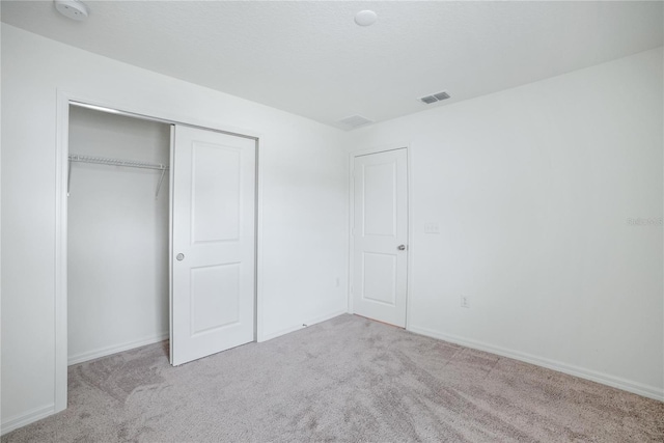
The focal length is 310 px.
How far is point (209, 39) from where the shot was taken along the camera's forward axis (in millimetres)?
2043

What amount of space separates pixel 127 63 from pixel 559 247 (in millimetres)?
3712

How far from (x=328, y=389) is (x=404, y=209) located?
6.79 feet

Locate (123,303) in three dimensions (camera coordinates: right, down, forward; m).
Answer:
(-2.01, 0.79, 2.97)

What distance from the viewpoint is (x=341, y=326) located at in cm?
359

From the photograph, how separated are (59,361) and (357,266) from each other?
9.66ft

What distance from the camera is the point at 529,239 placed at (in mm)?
2688

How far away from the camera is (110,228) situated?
290 cm

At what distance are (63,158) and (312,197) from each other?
89.8 inches

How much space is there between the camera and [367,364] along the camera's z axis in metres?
2.65

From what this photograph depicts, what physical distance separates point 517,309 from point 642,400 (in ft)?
3.00

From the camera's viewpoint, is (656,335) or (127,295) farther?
(127,295)

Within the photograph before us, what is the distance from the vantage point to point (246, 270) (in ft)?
10.2

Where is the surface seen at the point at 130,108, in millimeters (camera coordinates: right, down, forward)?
(-1531, -858, 2336)

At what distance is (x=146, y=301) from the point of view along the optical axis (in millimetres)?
3117

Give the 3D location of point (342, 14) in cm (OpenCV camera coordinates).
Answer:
(6, -121, 179)

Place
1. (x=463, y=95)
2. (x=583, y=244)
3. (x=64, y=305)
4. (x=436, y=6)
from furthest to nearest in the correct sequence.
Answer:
(x=463, y=95)
(x=583, y=244)
(x=64, y=305)
(x=436, y=6)

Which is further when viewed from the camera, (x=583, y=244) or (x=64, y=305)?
(x=583, y=244)

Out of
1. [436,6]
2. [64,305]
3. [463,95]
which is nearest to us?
[436,6]

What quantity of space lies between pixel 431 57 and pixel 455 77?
17.3 inches

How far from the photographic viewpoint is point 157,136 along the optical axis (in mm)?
3168

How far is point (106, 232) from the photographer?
2.88 meters

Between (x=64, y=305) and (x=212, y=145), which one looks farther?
(x=212, y=145)
